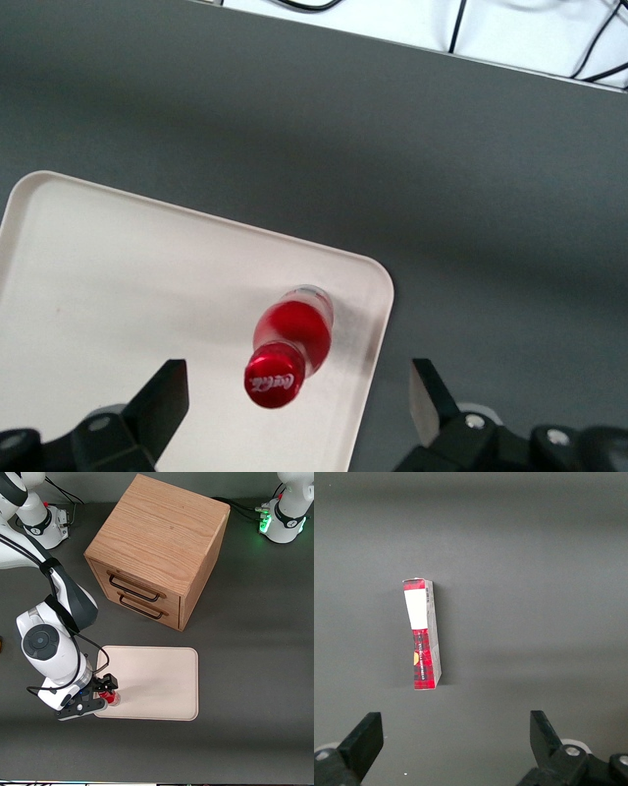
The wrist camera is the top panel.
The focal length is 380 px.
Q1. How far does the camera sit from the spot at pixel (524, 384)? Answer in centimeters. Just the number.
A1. 35.0

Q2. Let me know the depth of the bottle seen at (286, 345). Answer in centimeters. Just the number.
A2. 19.0

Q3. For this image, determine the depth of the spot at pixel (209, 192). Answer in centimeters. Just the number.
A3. 36.1

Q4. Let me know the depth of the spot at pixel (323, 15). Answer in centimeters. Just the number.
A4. 37.0

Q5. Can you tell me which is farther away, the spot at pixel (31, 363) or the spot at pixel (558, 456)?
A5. spot at pixel (31, 363)

